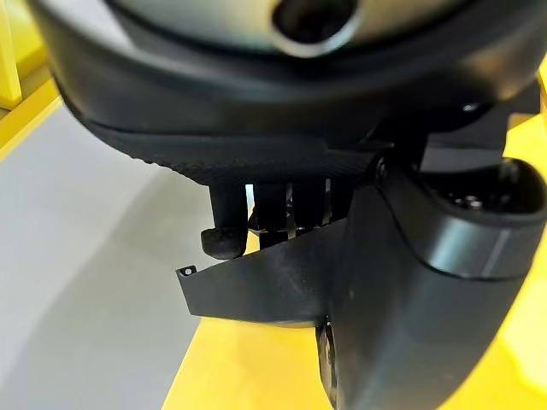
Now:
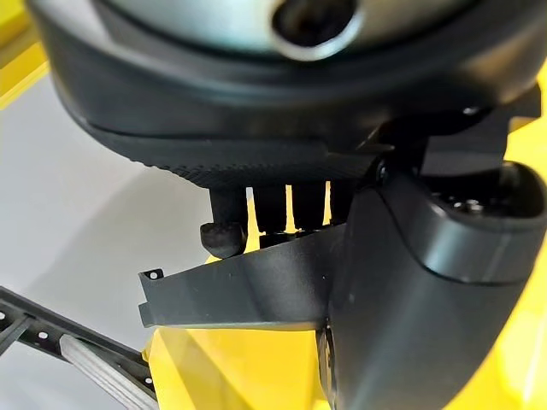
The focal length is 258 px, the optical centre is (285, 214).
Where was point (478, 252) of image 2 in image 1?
on the gripper
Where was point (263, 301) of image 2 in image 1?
moved
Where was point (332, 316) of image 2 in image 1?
on the gripper
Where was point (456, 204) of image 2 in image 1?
on the gripper
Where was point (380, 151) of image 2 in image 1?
on the gripper
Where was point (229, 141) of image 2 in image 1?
on the gripper
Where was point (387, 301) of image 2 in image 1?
on the gripper
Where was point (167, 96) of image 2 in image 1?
on the gripper
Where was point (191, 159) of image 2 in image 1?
on the gripper
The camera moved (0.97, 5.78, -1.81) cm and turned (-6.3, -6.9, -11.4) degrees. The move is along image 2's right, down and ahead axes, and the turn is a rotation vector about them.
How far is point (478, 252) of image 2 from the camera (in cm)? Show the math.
Same point in image 1: it moves with the camera, so can't triangulate
Depth ≈ 4.8 cm
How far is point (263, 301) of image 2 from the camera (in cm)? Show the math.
Same point in image 1: it moved, so can't triangulate
Depth ≈ 9.7 cm
